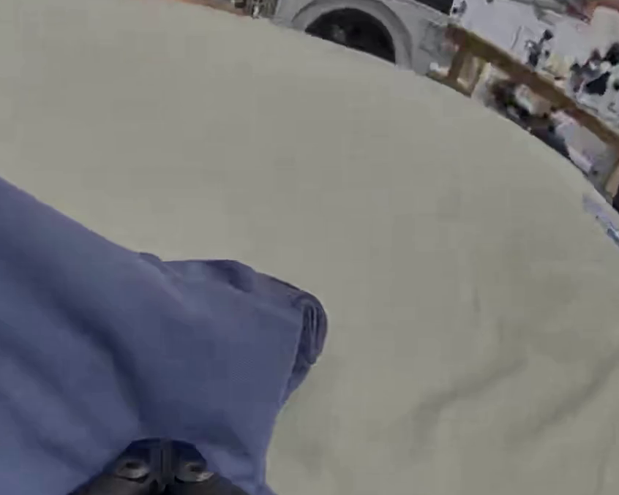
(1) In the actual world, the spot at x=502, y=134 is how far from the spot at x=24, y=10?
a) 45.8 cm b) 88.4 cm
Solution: b) 88.4 cm
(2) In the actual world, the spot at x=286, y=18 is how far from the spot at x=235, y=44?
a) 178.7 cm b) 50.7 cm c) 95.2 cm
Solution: c) 95.2 cm
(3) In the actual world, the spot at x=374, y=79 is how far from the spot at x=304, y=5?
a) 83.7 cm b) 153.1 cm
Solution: a) 83.7 cm
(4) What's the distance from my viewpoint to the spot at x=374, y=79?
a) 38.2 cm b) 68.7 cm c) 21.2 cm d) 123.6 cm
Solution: b) 68.7 cm
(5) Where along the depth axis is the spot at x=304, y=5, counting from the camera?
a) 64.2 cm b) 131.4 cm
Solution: b) 131.4 cm
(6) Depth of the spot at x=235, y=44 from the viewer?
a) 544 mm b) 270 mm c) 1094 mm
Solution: a) 544 mm
